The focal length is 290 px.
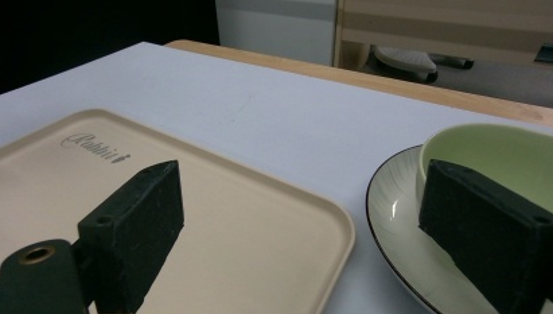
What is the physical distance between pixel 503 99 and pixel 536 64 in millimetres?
451

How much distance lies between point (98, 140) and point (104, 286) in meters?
0.328

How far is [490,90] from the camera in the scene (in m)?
1.553

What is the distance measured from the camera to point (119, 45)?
1037 millimetres

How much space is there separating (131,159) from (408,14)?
1.288 metres

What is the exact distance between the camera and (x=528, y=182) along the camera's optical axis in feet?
0.688

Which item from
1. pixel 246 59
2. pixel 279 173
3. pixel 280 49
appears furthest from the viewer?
pixel 280 49

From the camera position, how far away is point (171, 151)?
318 millimetres

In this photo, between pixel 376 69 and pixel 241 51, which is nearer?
pixel 241 51

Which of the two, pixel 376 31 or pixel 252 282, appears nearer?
pixel 252 282

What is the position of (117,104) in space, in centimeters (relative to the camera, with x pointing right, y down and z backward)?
(-22.5, -7.5, -41.2)

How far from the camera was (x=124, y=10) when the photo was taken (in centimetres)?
100.9

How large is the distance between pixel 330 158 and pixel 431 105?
17.4 cm

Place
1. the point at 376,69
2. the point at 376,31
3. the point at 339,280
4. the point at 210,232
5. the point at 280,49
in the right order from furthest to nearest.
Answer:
1. the point at 376,69
2. the point at 280,49
3. the point at 376,31
4. the point at 210,232
5. the point at 339,280

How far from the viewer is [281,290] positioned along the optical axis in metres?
0.194

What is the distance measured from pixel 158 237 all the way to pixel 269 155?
23.3 centimetres

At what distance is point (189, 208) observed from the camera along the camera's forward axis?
253 millimetres

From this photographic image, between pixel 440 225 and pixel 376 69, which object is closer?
pixel 440 225

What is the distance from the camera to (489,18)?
1076 mm

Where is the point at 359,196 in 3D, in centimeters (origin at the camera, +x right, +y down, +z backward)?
(7.4, 3.4, -25.8)

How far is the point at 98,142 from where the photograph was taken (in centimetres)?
33.8

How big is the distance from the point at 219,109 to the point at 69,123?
191 millimetres

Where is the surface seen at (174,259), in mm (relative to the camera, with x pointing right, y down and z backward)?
(-75, 75, -215)
